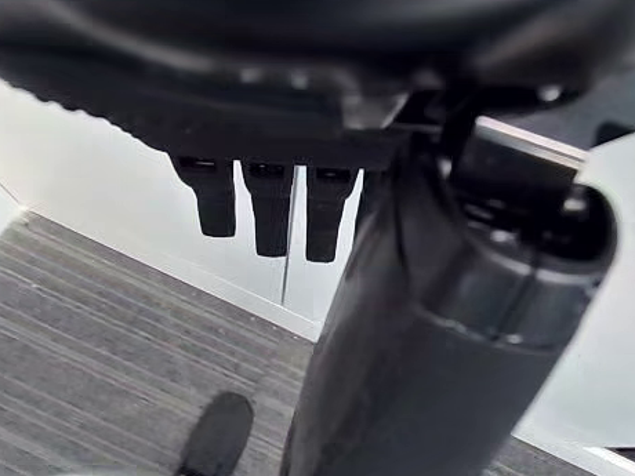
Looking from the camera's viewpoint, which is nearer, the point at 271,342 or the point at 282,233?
the point at 282,233

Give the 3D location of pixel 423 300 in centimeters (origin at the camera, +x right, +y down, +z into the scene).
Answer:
(1.3, 0.8, 5.1)

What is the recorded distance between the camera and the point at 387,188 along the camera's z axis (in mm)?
61

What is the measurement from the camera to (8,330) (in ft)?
2.014

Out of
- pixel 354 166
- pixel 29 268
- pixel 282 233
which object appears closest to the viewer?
pixel 354 166

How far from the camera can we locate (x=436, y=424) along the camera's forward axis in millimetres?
56

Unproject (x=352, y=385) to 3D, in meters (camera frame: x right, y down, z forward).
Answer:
(0.005, 0.023, 0.063)

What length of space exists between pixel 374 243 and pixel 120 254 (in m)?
0.709

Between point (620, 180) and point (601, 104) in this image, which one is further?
point (620, 180)

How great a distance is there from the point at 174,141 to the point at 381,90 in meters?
0.041

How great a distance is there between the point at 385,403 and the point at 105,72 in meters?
0.060

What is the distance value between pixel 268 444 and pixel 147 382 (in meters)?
0.197

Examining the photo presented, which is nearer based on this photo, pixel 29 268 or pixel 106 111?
pixel 106 111

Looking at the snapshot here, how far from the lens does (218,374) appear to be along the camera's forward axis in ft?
2.023

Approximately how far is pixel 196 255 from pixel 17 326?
29.7 centimetres

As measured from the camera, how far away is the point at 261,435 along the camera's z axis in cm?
58.5

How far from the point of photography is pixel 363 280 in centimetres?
6.1

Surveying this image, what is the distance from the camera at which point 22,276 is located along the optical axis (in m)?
0.654

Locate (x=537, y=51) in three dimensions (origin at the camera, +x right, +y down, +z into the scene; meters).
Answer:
(0.027, -0.022, 0.051)

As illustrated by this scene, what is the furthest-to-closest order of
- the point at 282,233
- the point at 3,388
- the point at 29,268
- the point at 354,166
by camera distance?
1. the point at 29,268
2. the point at 3,388
3. the point at 282,233
4. the point at 354,166

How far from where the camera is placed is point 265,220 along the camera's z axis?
142 mm

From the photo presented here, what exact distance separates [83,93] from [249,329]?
61.5cm

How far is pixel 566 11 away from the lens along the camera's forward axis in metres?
0.046
